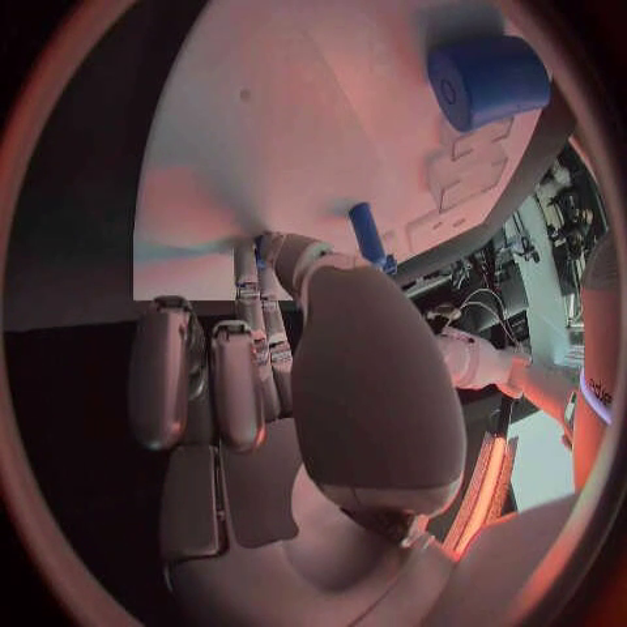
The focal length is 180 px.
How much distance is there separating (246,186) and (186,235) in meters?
0.049

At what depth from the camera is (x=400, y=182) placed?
11.1 centimetres

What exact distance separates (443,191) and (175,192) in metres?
0.176

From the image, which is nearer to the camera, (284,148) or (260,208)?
(284,148)

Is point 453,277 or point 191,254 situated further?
point 453,277

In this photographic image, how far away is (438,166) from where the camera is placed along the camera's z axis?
0.309ft

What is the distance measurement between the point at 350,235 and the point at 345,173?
0.244ft

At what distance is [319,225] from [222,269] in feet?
0.302

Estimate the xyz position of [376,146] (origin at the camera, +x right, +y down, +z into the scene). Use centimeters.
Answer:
(4.0, -7.7, 8.0)

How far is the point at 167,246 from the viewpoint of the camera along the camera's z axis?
3.63 inches

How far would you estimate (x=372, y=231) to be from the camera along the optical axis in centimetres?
10.9

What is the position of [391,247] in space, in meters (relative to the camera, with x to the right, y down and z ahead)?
(0.113, -0.072, 0.219)

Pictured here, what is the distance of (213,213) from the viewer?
87mm

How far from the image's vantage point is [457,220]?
17.9 cm

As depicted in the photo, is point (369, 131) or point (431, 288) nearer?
point (369, 131)

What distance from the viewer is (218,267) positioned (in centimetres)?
14.3

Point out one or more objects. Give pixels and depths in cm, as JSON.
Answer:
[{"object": "small blue peg", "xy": [370, 237], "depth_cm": 10.8}]

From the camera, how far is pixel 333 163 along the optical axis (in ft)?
0.279
